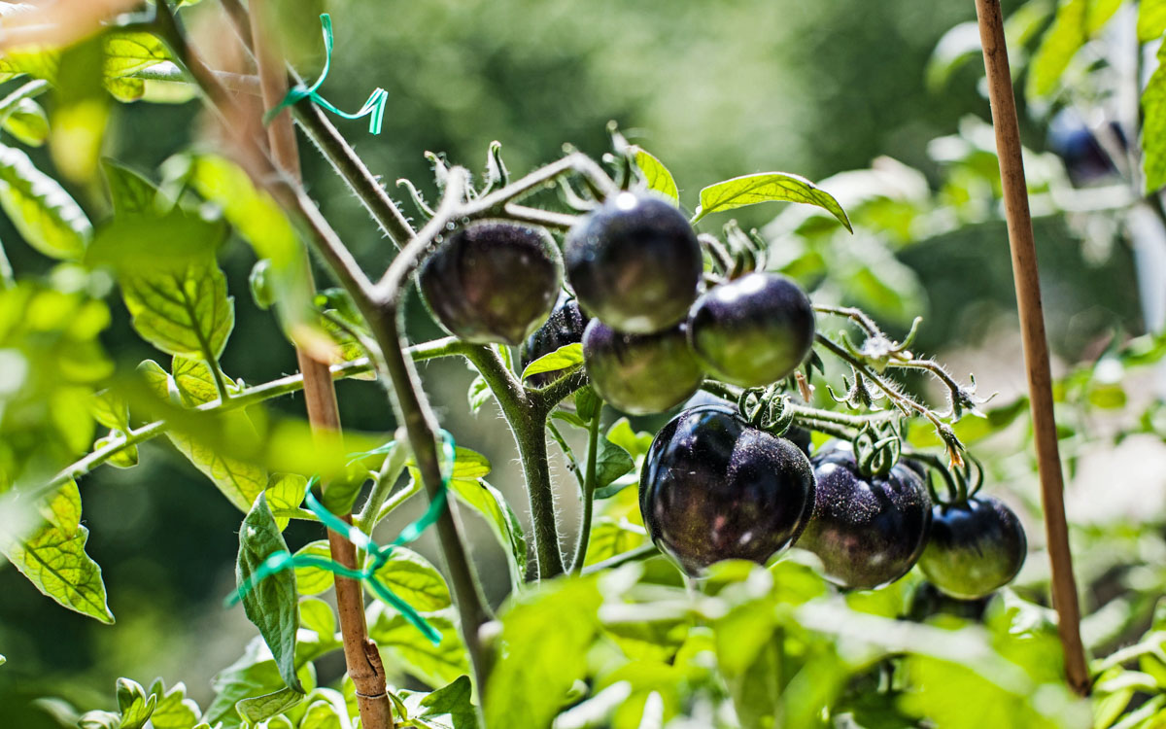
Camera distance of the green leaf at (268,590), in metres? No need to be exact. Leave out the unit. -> 0.35
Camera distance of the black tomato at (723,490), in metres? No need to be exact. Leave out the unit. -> 0.36
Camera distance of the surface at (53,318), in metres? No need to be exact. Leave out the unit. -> 0.26
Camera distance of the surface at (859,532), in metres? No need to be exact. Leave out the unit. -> 0.39
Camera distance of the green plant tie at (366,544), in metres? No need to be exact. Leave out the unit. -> 0.34
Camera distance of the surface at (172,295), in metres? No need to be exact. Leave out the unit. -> 0.33
